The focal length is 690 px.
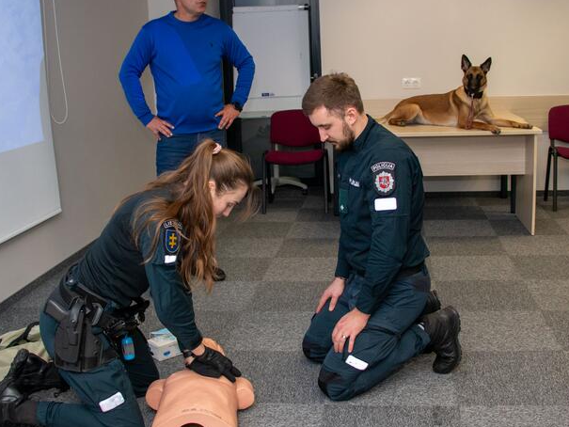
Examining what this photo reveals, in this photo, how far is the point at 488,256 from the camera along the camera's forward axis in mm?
4094

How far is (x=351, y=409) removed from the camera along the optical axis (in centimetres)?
239

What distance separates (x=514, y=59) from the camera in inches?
216

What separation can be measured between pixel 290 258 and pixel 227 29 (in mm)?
1405

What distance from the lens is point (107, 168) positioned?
4771 mm

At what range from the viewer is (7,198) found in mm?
3497

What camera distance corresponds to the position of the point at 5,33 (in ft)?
11.3

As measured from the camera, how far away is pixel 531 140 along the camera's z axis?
456cm

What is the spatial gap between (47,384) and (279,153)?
3.37 m

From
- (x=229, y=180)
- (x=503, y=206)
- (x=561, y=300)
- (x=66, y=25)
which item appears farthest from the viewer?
(x=503, y=206)

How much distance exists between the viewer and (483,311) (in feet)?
10.6

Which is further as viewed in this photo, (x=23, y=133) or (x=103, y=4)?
(x=103, y=4)

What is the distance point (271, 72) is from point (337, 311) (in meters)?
3.79

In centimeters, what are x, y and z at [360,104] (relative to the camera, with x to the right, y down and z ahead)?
(27, -39, 247)

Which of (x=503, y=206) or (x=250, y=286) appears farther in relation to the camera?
(x=503, y=206)

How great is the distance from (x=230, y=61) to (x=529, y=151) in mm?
2109

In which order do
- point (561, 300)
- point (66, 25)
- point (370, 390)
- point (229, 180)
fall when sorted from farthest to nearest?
point (66, 25)
point (561, 300)
point (370, 390)
point (229, 180)

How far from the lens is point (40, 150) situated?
3800mm

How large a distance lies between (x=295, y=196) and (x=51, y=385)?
12.3ft

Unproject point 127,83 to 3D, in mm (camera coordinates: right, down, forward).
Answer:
(-850, -706, 3758)

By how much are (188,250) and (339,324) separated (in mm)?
680

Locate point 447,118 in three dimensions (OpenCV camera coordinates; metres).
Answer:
(1.17, -0.68, 4.94)

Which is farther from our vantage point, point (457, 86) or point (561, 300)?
point (457, 86)
